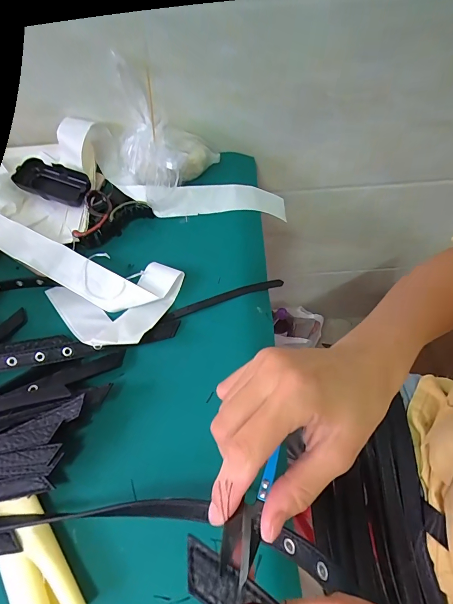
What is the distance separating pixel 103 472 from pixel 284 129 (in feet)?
1.759

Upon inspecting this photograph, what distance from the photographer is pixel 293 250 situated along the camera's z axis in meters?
0.869

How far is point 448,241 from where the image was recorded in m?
0.859

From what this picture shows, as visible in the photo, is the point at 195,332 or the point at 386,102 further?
the point at 386,102

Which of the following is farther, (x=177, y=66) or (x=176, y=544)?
(x=177, y=66)

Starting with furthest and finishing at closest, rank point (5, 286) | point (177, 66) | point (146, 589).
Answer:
point (177, 66), point (5, 286), point (146, 589)

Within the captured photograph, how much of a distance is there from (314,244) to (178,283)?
1.665 ft

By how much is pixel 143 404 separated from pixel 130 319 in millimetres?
98

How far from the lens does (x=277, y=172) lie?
62.7 centimetres

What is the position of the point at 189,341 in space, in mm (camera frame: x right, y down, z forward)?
(-45, 49, 416)

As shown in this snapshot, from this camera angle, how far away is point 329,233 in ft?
2.678

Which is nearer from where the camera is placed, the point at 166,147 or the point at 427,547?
the point at 427,547

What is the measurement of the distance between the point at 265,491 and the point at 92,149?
54.7cm

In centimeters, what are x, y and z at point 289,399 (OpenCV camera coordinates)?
(3.1, 4.8, 17.0)

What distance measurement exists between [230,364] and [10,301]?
29.6 cm

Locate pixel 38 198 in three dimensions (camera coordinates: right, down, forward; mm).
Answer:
(-279, -154, 509)

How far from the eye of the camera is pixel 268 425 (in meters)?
0.166

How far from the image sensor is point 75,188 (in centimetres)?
50.6

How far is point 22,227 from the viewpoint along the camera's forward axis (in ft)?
1.518

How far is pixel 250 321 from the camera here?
1.388 feet

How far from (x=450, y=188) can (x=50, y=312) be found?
77.7 cm

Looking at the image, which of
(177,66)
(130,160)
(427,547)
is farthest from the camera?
(177,66)

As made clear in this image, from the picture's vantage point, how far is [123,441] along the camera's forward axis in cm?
36.6
